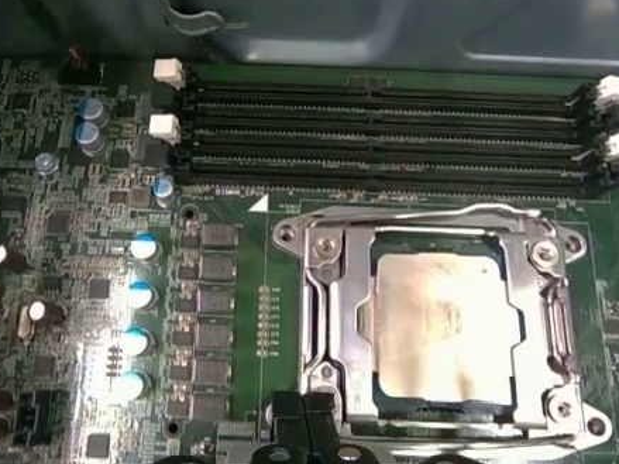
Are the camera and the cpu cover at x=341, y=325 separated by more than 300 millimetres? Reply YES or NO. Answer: NO.
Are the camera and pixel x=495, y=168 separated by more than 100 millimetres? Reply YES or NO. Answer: YES.
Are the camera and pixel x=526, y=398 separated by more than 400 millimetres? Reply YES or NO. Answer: NO.
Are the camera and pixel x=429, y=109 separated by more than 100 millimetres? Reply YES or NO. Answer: YES.
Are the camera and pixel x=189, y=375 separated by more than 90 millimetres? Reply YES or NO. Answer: YES.
